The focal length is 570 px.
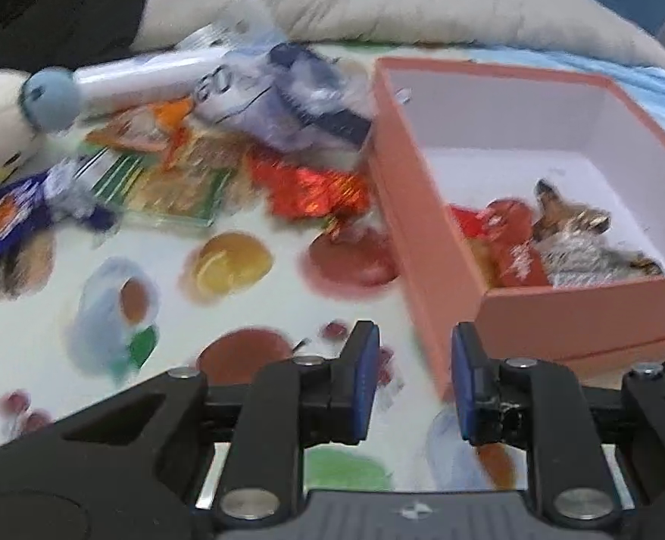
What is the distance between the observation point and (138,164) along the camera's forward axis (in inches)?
22.13

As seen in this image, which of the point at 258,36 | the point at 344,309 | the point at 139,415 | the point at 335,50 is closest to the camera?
the point at 139,415

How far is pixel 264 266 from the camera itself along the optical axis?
0.502 metres

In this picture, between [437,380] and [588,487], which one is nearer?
[588,487]

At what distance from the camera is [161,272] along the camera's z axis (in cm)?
48.4

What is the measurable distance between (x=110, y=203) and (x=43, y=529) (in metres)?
0.489

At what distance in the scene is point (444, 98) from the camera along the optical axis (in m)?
0.608

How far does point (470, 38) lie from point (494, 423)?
2.874 ft

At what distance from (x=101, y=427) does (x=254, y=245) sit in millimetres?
440

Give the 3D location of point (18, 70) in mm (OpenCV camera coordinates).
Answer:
(-407, -234, 606)

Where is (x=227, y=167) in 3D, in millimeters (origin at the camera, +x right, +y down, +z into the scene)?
(-110, -104, 576)

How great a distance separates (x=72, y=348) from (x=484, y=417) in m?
0.394

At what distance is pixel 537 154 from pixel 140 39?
0.560 meters

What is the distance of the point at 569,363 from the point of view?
0.411 metres

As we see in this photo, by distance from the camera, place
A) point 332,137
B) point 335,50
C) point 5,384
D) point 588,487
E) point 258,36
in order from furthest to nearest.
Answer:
point 335,50, point 258,36, point 332,137, point 5,384, point 588,487

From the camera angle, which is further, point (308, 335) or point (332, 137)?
point (332, 137)

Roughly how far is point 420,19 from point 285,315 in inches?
22.95

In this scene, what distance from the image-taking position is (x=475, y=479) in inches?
14.77

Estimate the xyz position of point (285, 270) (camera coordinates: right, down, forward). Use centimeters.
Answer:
(-4.2, 0.1, 50.2)

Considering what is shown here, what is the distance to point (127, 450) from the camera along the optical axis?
7.5cm

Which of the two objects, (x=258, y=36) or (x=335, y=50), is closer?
(x=258, y=36)

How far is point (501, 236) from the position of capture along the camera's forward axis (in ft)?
1.684

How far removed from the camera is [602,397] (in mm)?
91
